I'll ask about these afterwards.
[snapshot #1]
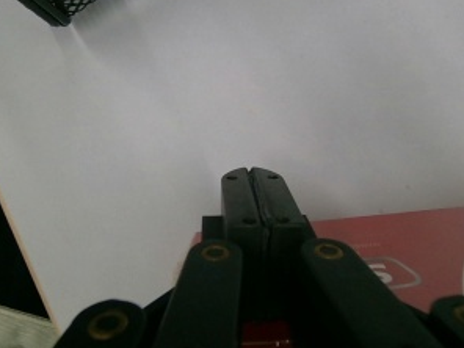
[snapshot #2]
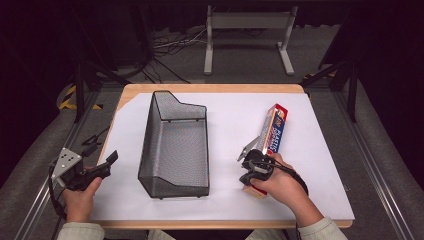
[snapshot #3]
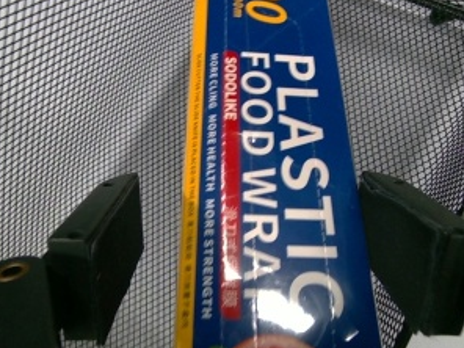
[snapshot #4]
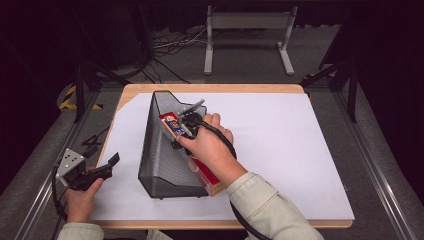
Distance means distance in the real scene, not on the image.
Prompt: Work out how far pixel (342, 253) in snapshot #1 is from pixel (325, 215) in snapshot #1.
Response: The distance is about 6.8 cm.

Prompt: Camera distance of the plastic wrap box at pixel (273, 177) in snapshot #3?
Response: I'd estimate 10.1 cm.

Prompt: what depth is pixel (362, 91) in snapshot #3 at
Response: Around 20.2 cm.

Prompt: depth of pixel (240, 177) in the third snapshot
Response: It's about 10.0 cm away.

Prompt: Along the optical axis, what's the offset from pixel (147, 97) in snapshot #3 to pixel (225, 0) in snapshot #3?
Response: I'd say -11.0 cm.

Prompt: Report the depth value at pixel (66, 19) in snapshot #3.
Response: 24.5 cm or so.

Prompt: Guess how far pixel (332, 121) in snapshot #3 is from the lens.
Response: Somewhere near 10.9 cm.

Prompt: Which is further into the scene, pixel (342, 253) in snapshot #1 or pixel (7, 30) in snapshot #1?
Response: Pixel (7, 30) in snapshot #1 is further away.

